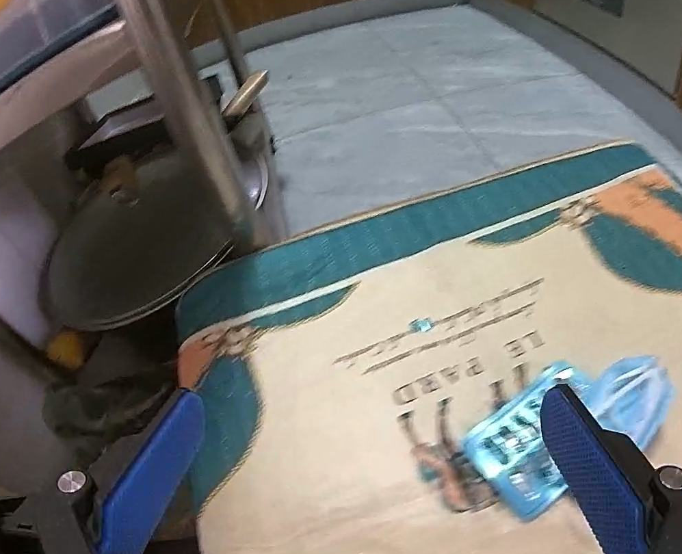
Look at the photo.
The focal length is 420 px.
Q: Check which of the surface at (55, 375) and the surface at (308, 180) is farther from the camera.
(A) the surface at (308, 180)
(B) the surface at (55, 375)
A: A
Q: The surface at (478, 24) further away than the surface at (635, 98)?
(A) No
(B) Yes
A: B
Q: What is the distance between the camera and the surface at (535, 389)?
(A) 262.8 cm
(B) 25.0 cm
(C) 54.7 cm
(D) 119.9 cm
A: B
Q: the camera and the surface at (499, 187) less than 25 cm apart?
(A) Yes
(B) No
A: B
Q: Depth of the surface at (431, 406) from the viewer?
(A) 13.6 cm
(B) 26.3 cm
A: B
